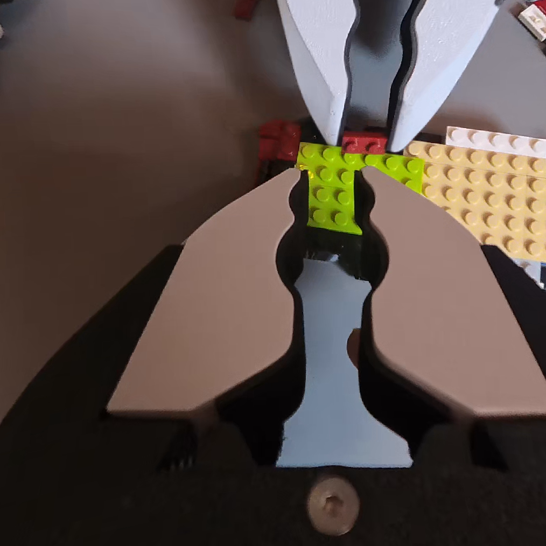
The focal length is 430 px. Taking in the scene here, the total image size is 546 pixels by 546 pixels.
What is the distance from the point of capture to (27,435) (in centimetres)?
7.0

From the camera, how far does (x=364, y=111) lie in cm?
18.1

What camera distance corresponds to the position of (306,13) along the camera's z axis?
0.12 meters

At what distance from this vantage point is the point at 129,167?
196 mm

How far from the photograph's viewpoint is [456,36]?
118mm

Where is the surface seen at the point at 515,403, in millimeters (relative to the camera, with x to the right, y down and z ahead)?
(36, 19, 64)

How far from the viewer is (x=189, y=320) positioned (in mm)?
83

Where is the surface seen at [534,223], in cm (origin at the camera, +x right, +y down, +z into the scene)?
(9.8, -1.9, 14.8)

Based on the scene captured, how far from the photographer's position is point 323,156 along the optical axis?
15.8 cm

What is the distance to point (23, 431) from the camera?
7.1 cm

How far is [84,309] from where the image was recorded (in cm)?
19.6

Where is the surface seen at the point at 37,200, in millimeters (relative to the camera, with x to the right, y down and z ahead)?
(-99, -35, 202)
